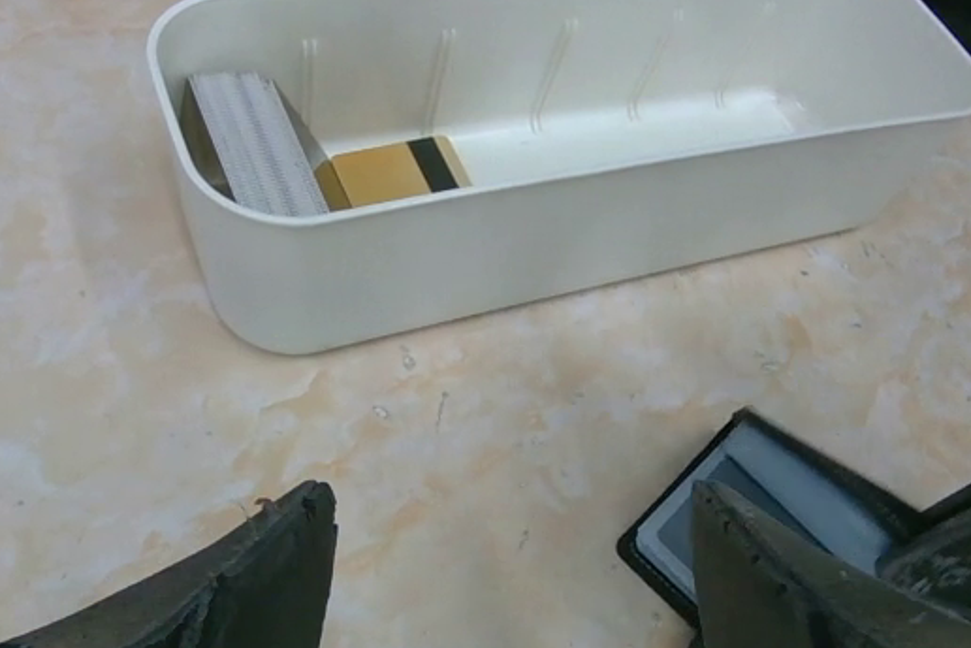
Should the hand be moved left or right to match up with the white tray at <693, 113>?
Right, no doubt.
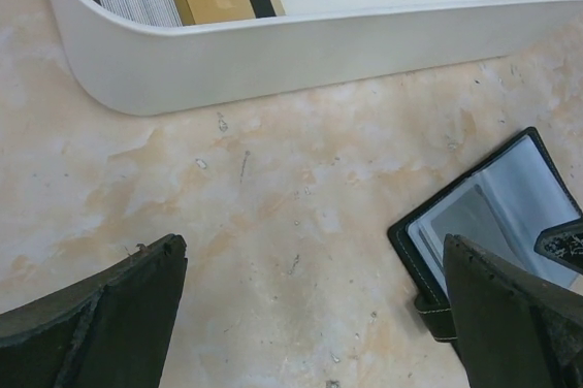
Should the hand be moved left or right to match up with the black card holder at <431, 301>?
Right, no doubt.
